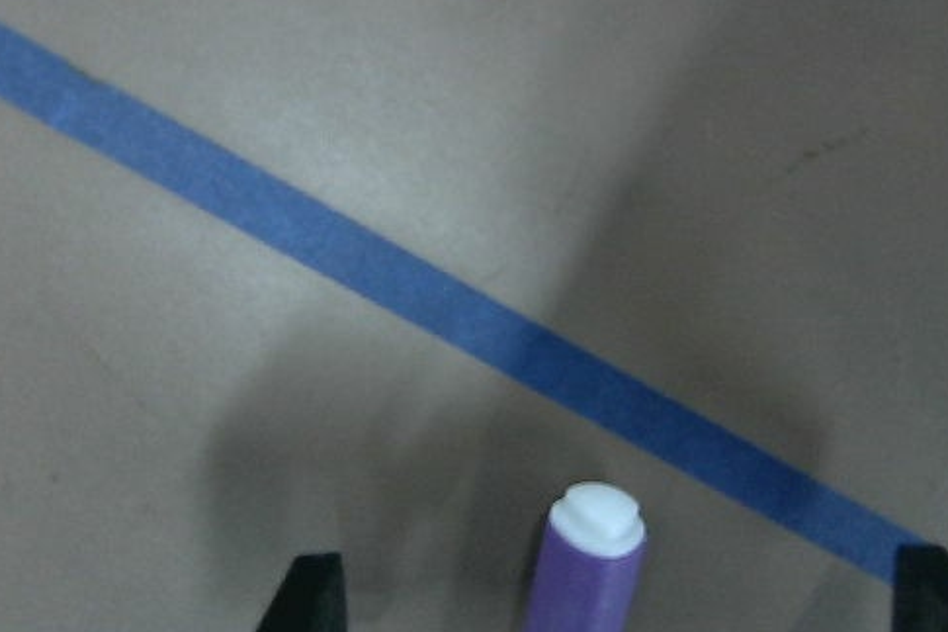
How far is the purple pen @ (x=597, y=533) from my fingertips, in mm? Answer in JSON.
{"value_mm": 24}
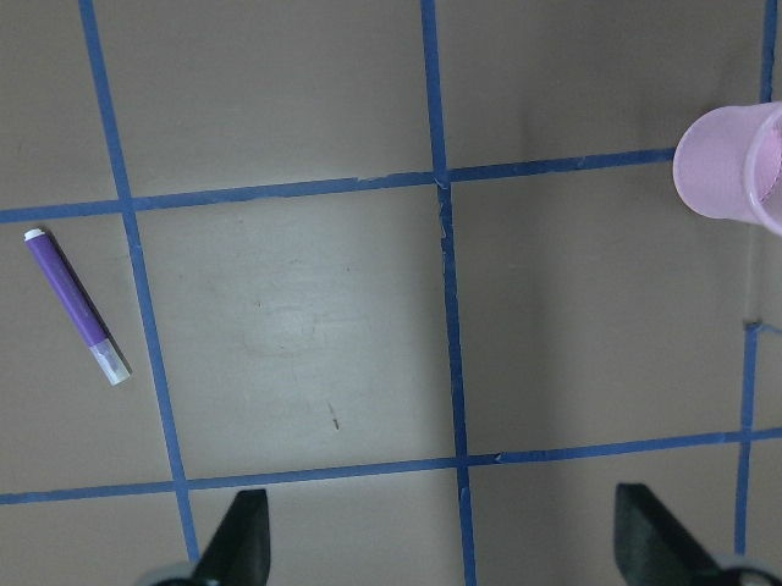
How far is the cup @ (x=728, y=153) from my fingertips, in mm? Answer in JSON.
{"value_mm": 313}
